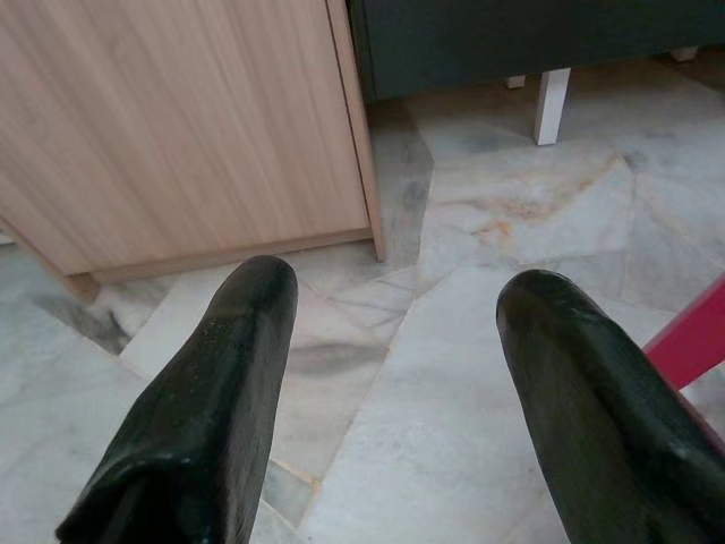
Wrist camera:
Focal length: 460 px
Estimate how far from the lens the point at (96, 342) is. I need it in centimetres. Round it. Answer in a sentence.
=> The camera is separated from the point at (96, 342) by 82 cm.
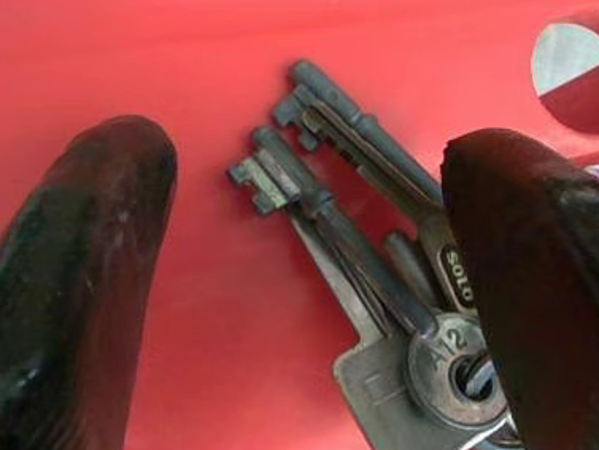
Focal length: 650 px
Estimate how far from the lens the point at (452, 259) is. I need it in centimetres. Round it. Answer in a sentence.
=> The camera is separated from the point at (452, 259) by 11 cm.
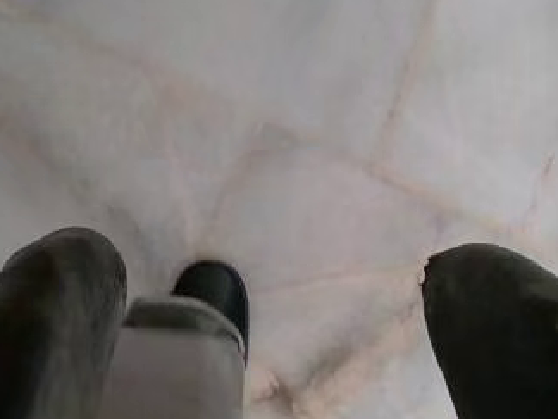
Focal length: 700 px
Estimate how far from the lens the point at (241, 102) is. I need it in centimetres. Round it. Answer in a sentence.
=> The camera is separated from the point at (241, 102) by 64 cm.
